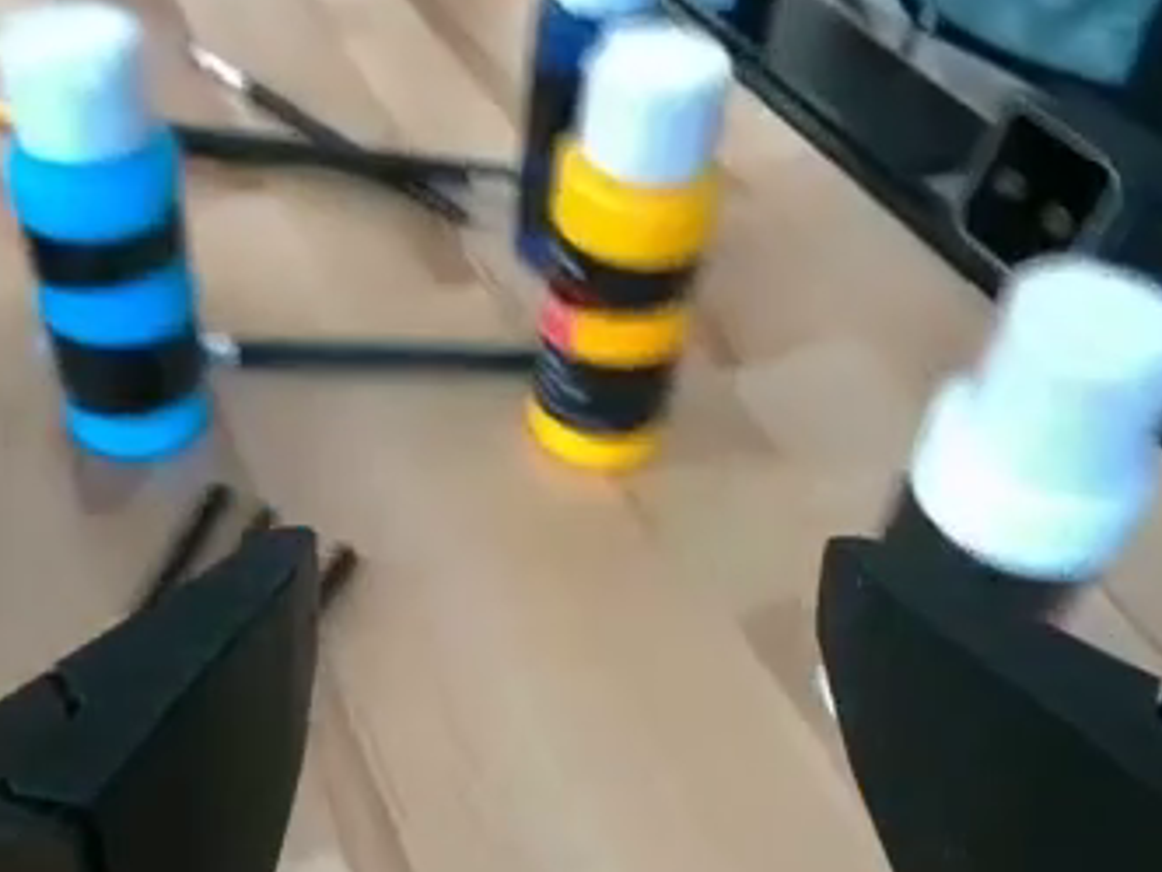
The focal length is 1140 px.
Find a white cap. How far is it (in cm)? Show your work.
Location: (64, 47)
Edges: (62, 6), (80, 162)
Size in the image = sqrt((80 - 62)**2 + (162 - 6)**2) = 157 px
Actual size ~ 2.9 cm
Distance = focal length * actual size / size in the image = 1140 * 2.9 / 157 = 21.1 cm
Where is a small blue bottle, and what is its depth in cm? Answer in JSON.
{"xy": [89, 152], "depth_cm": 21.2}
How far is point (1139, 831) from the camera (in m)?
0.063
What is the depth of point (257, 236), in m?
0.329
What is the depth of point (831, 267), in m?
0.330
